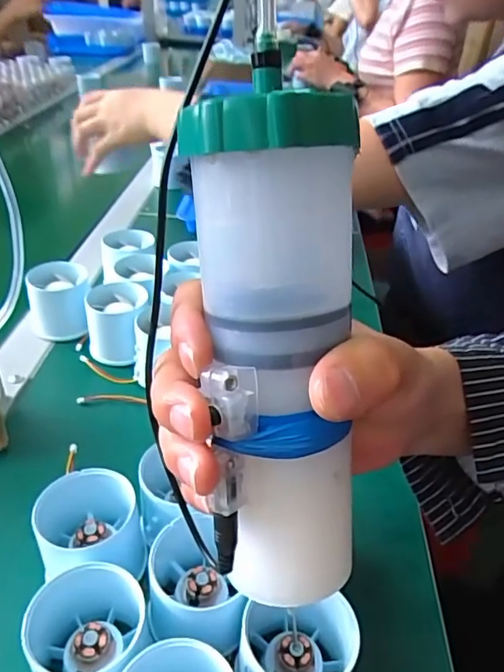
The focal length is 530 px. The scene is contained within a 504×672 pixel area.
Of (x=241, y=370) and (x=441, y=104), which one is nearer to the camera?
(x=241, y=370)

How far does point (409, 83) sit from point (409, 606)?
1300 mm

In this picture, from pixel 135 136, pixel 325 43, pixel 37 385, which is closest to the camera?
pixel 37 385

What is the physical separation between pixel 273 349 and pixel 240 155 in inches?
2.42

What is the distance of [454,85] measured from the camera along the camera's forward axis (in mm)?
440

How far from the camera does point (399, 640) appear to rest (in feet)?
0.923

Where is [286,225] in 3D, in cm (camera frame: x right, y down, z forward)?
(1.1, -3.5, 16.6)

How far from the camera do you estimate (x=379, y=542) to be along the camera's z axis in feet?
1.074

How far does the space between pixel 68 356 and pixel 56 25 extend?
203.4cm

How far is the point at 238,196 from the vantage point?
162 mm

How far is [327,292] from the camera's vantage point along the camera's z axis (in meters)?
0.177

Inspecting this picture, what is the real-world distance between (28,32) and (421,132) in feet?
6.397

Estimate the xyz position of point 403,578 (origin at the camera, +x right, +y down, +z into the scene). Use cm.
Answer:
(8.9, 14.3, 31.3)

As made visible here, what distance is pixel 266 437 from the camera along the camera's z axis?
0.181 m

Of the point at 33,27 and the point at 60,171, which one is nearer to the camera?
the point at 60,171

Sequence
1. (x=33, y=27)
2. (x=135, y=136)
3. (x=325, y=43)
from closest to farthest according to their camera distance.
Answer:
(x=135, y=136), (x=33, y=27), (x=325, y=43)

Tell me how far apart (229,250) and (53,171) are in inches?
63.34

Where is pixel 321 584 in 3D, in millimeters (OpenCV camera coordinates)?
(27, 97, 206)

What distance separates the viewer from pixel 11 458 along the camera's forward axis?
14.32 inches

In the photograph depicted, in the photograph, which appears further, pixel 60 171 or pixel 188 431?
pixel 60 171

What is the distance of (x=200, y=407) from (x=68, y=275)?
1.173ft

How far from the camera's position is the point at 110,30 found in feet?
6.698

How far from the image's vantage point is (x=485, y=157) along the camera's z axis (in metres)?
0.439
